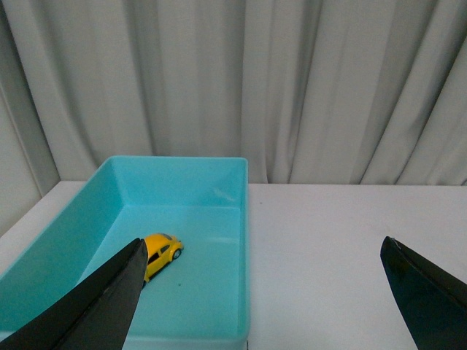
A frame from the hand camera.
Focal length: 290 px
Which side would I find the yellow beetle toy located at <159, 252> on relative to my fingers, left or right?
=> Left
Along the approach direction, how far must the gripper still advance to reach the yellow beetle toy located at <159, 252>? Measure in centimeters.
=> 20.1 cm
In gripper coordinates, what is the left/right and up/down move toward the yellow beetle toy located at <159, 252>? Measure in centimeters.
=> 10.4 cm left, then 20.1 cm down
